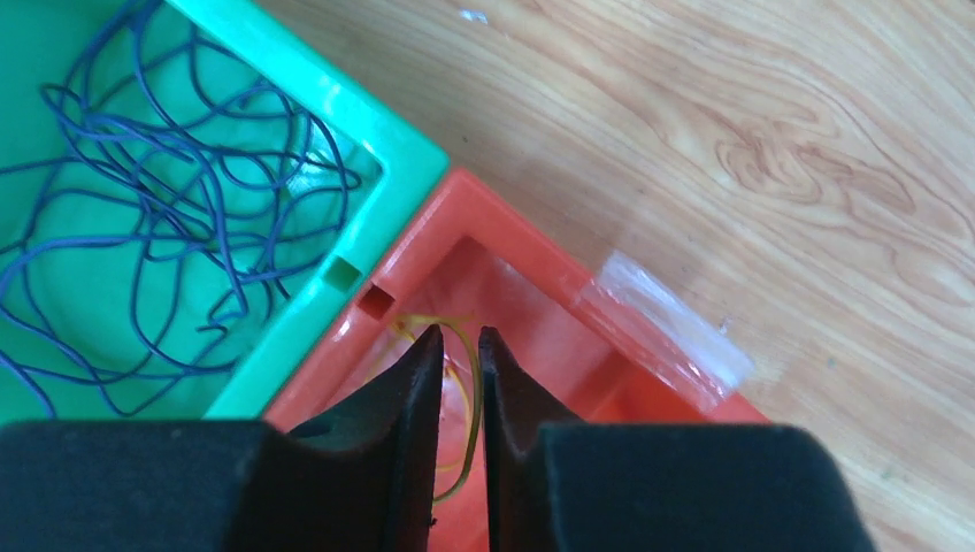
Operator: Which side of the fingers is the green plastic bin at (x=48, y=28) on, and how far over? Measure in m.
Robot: left 0.115 metres
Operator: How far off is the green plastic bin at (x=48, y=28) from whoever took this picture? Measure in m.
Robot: approx. 0.136 metres
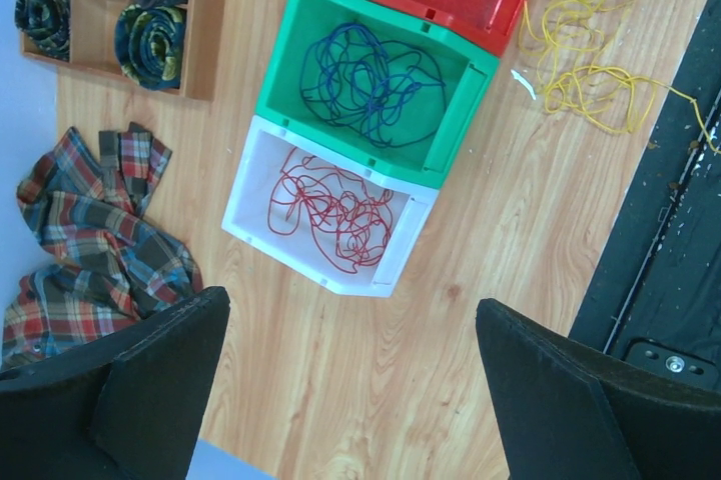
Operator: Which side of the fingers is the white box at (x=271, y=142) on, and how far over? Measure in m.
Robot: left 0.083 metres
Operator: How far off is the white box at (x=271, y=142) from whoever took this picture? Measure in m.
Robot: approx. 0.423 metres
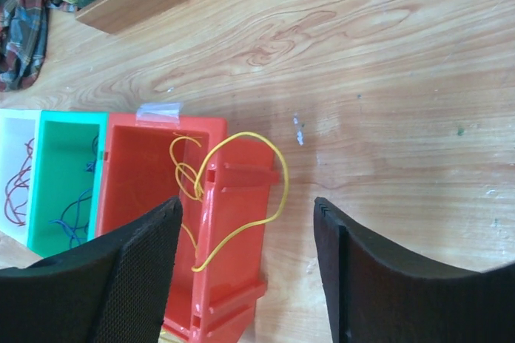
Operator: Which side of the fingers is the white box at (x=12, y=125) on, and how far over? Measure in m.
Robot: left 0.298 metres
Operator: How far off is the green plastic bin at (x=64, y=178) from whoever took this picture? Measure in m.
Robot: approx. 0.334 metres
